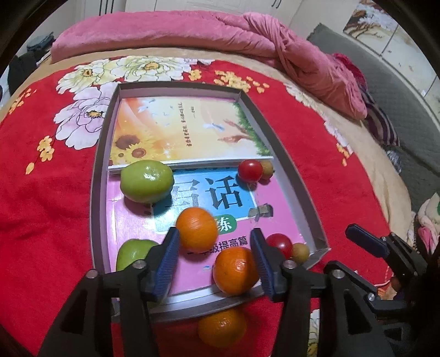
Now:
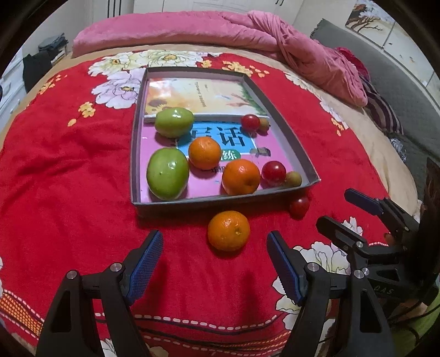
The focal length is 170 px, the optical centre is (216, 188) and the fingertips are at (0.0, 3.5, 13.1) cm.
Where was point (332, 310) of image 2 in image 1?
out of view
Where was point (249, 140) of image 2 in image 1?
[247, 195]
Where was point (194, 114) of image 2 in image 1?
[176, 164]
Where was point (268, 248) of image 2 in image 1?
out of view
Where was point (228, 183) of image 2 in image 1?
[222, 286]
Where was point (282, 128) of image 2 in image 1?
[288, 173]
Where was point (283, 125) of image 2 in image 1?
[290, 170]
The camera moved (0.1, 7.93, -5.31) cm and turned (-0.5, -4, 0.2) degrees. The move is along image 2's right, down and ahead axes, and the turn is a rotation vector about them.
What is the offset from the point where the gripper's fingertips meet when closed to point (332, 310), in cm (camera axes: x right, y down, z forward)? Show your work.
Same point in image 1: out of view, so can't triangulate
Estimated depth ~ 14.1 cm
Right of the camera ~ 15.6 cm
Down from the camera ~ 16.5 cm
Offset = (right, down, depth) - fingertips = (15.6, 16.5, 14.1) - (0.0, 3.5, 13.1) = (15.6, 13.0, 1.0) cm
Would the fingertips close on that exact spot? no
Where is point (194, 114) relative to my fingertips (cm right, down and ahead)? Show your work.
Same point in image 1: (176, 164)
Lens distortion: too large to triangulate
Estimated depth ~ 23.0 cm
Right of the camera ~ -3.3 cm
Down from the camera ~ -10.8 cm
Offset = (right, down, depth) - fingertips = (-3.3, -10.8, 23.0) - (0.0, 3.5, 13.1) = (-3.3, -14.3, 9.9) cm
Would the fingertips close on that exact spot? no
